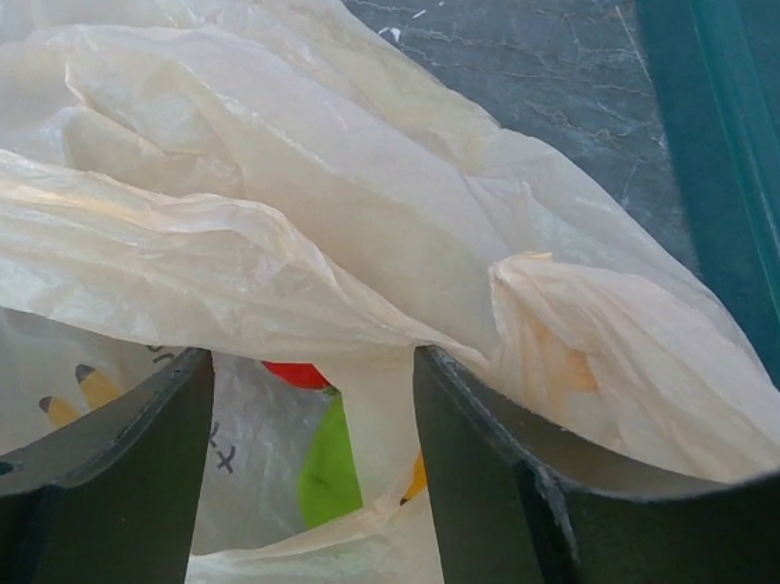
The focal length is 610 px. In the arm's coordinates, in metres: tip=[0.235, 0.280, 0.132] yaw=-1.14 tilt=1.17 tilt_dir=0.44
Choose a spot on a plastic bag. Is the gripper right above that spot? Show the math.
Plastic bag: at (105, 143)
Spot straight below the gripper: (313, 358)
Error right in the picture ~ -0.051 m
Error up in the picture ~ 0.052 m
Picture right, in the arm's axes = (cos(yaw), sin(yaw)) = (cos(-1.14), sin(-1.14)) = (0.418, -0.909)
Picture up, in the arm's axes = (-sin(yaw), cos(yaw)) = (0.909, 0.418)
Move = error right * picture right + error up * picture up = -0.051 * (0.418, -0.909) + 0.052 * (0.909, 0.418) = (0.026, 0.068) m
New position = tip + move = (0.235, 0.280) + (0.026, 0.068) = (0.261, 0.348) m
Length of the move = sqrt(0.026**2 + 0.068**2) = 0.073 m
Lined up (within 0.02 m)? 0.073 >= 0.02, so no
